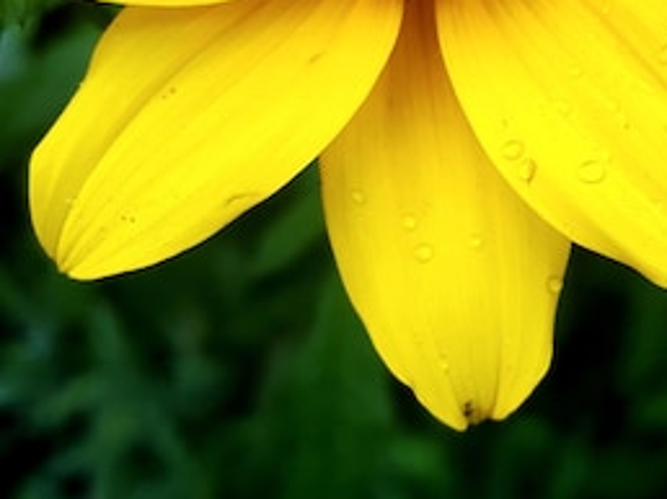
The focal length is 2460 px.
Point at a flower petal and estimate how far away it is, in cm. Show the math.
Position in the image: (440, 241)
Edge pixels: (409, 9), (492, 417)
Size in the image = √((492 − 409)² + (417 − 9)²) = 416 px
True size ≈ 2.2 cm
Distance = focal length × true size / size in the image = 2460 × 2.2 / 416 = 13.0 cm
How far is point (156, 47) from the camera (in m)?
0.130
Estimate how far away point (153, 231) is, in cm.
12.5
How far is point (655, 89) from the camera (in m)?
0.134
